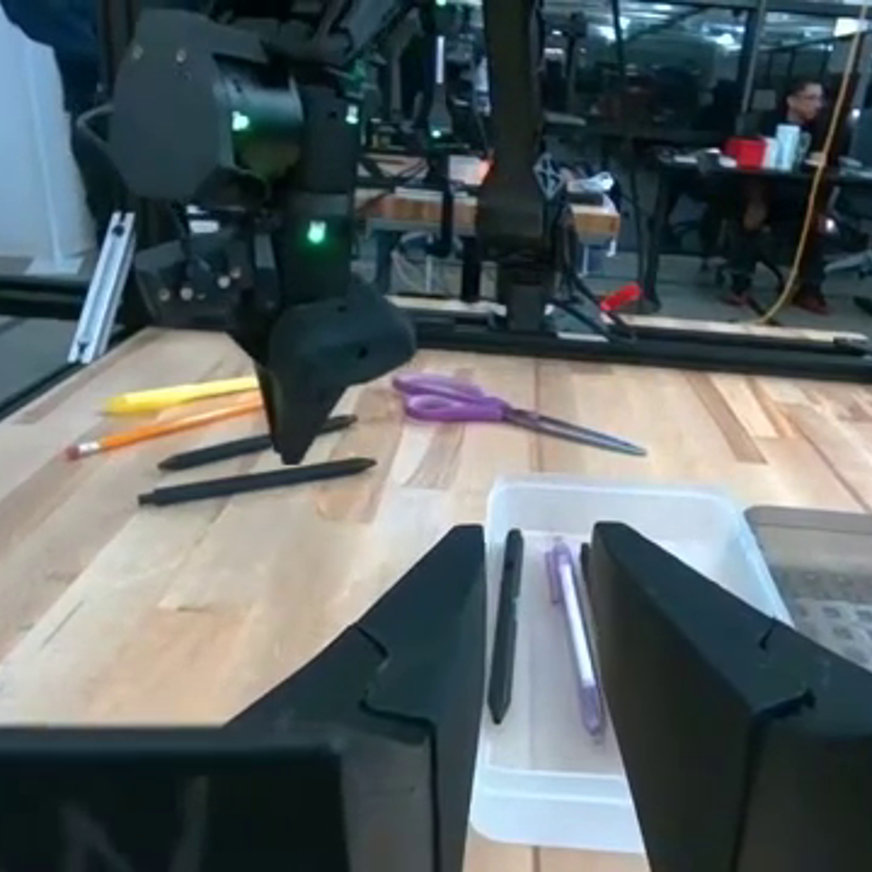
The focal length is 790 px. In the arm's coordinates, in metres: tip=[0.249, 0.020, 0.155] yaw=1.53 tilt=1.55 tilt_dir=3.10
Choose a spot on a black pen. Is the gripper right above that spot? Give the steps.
Black pen: pixel (308, 473)
Spot straight below the gripper: below the image
Gap right in the image: about -0.113 m
Gap up in the image: about 0.343 m
Image right, in the arm's axes = (cos(yaw), sin(yaw)) = (cos(1.53), sin(1.53)) = (0.041, 0.999)
Image up, in the arm's axes = (-sin(yaw), cos(yaw)) = (-0.999, 0.041)
Move = gap right * image right + gap up * image up = -0.113 * (0.041, 0.999) + 0.343 * (-0.999, 0.041) = (-0.347, -0.099) m
Goal = tip + move = (0.249, 0.020) + (-0.347, -0.099) = (-0.098, -0.079) m
Length of the move = sqrt((-0.347)^2 + (-0.099)^2) = 0.361 m
Lined up (within 0.02 m)? 0.361 >= 0.02, so no
